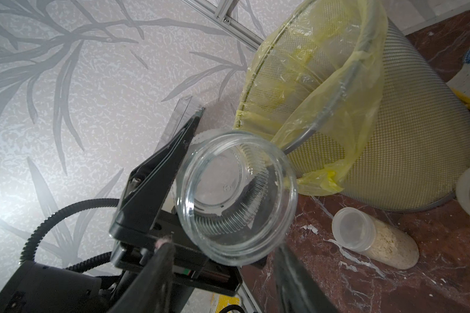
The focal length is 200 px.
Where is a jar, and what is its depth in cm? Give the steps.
Location: (364, 235)
Opposite edges: (367, 256), (383, 222)
Apparent span = √((383 - 367)² + (256 - 222)²) = 38 px
Real span ≈ 5.2 cm
Distance = focal length × real span / apparent span = 200 × 5.2 / 38 = 27.4 cm
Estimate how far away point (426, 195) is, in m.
0.289
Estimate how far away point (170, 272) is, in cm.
9.6
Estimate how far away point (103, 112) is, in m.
0.610
